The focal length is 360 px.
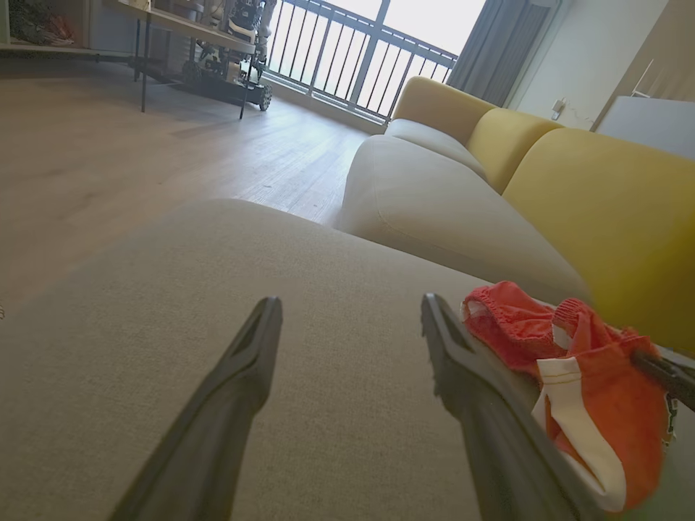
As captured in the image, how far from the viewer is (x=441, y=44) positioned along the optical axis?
3.54m

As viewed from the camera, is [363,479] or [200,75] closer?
[363,479]

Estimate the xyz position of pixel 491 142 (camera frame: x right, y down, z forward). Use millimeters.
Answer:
(872, -713, 2150)

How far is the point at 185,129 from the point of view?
1.86 m

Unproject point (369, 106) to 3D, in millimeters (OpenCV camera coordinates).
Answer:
(243, -1663, 3894)

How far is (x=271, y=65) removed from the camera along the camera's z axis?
3.87 metres

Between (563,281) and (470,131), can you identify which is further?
(470,131)

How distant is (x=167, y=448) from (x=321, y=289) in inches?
11.76

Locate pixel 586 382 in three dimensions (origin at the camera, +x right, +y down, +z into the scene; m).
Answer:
(0.173, 0.088, 0.248)

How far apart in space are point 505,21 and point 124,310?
13.122ft

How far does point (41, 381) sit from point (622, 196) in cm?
116.4

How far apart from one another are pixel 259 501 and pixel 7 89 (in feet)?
7.14

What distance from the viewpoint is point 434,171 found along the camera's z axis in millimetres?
1237

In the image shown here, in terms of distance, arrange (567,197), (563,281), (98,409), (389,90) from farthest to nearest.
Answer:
1. (389,90)
2. (567,197)
3. (563,281)
4. (98,409)

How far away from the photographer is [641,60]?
160.5 cm

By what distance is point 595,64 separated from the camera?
1962mm

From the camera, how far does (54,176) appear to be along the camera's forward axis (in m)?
1.08

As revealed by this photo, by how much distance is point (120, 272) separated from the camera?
1.013 feet

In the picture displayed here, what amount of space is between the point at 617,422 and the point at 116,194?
4.318ft

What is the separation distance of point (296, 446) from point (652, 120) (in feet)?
5.99

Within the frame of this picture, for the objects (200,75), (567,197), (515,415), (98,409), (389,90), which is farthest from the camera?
(389,90)

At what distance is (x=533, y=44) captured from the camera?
3.18 metres

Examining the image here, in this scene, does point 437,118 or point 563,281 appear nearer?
point 563,281
